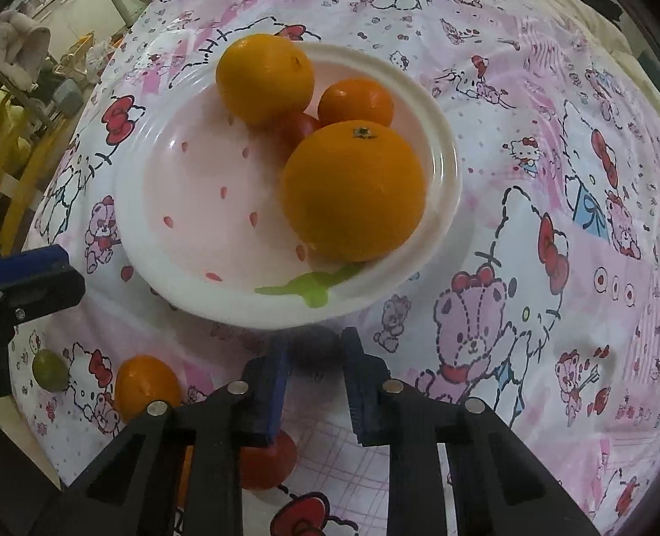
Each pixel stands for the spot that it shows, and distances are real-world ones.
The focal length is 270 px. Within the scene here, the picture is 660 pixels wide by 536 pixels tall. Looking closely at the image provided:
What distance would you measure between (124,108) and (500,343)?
0.30 meters

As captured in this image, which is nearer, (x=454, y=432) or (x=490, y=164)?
(x=454, y=432)

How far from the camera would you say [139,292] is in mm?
130

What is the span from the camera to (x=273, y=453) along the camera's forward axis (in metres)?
0.10

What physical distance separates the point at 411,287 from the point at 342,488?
0.11 meters

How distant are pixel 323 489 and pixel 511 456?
100 mm

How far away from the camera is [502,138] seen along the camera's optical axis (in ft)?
0.48

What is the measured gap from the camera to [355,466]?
10.7cm

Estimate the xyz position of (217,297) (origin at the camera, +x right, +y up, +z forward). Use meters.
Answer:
(-0.049, -0.013, 0.111)

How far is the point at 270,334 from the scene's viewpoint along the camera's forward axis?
0.415ft

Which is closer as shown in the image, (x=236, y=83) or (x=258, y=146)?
(x=236, y=83)

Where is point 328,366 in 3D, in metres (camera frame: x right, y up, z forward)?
(0.000, -0.045, 0.120)

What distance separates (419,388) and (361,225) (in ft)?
0.26

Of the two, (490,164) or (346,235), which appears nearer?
(346,235)

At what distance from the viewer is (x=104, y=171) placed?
132 mm

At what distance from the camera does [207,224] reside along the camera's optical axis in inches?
5.49

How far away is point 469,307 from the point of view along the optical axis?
0.374ft
